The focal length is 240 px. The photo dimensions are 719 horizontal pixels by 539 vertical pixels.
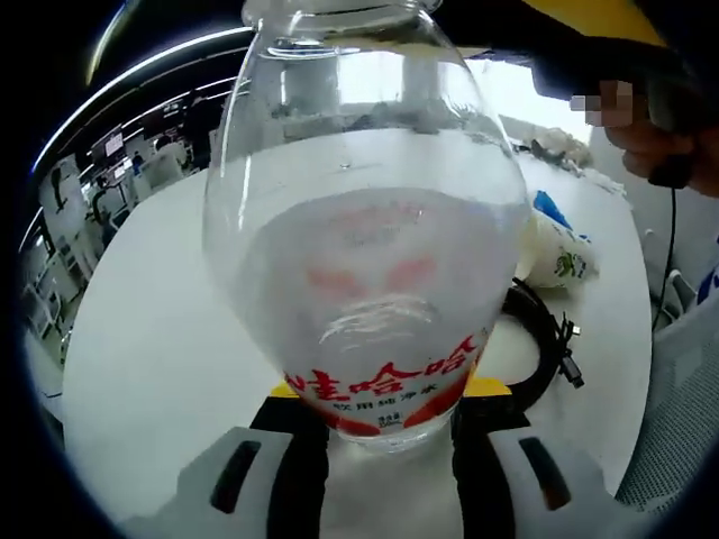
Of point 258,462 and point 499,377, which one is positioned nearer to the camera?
point 258,462

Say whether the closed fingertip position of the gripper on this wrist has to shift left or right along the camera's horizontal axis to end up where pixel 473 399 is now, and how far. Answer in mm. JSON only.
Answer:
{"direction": "right", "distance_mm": 38}

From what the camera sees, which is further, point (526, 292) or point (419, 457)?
point (526, 292)

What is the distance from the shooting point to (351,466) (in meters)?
0.095

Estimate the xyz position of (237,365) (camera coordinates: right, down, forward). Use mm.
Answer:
(-103, 62, 137)

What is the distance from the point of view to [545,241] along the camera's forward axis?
156mm

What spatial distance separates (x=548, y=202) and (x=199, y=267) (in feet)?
1.532

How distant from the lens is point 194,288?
0.192 meters

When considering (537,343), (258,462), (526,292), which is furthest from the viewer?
(526,292)

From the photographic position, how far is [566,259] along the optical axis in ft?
0.515

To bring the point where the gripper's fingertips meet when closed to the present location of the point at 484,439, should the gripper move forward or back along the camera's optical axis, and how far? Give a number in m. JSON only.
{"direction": "back", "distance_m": 0.067}

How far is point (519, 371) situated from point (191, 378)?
0.237 meters

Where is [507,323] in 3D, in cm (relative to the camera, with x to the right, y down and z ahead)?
(9.7, 3.6, 16.5)

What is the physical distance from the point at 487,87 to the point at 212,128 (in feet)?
9.205

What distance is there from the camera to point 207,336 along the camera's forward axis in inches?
5.97

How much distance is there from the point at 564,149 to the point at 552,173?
709 millimetres

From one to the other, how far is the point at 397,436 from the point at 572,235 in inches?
8.32

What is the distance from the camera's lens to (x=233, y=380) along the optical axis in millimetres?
128

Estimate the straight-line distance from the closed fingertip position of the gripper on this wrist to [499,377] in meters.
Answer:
0.081

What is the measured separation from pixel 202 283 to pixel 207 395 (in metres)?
0.131

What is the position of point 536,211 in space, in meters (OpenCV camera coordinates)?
(0.129, -0.055, 0.164)

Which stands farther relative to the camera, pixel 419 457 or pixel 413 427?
pixel 419 457

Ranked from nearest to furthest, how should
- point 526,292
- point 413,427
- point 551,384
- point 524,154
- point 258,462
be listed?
point 258,462 < point 413,427 < point 551,384 < point 526,292 < point 524,154

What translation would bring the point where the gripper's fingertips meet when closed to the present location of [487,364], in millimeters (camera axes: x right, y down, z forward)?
(72, 8, 17)

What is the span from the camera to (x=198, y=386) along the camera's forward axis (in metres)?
0.118

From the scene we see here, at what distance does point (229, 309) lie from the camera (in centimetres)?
17.4

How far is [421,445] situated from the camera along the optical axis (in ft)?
0.344
